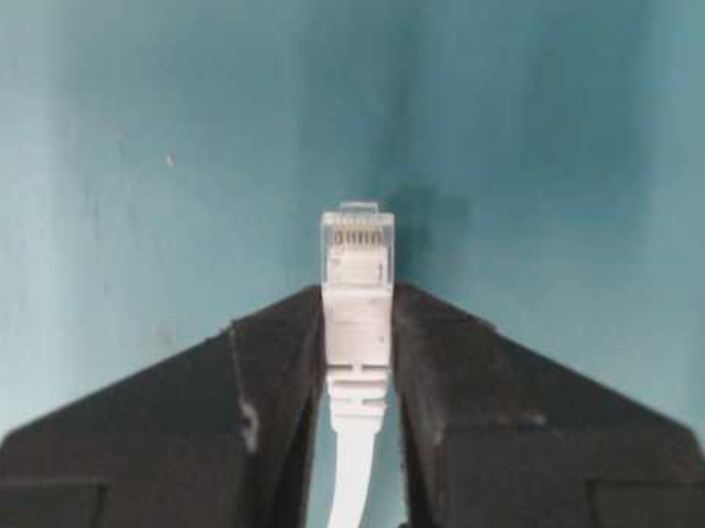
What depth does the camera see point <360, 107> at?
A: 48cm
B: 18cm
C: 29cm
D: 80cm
B
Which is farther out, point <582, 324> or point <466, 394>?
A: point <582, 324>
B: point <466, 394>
A
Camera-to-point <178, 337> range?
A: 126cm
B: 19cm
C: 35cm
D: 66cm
B
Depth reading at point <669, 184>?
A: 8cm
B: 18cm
B
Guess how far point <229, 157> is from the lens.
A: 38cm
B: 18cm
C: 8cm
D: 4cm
B
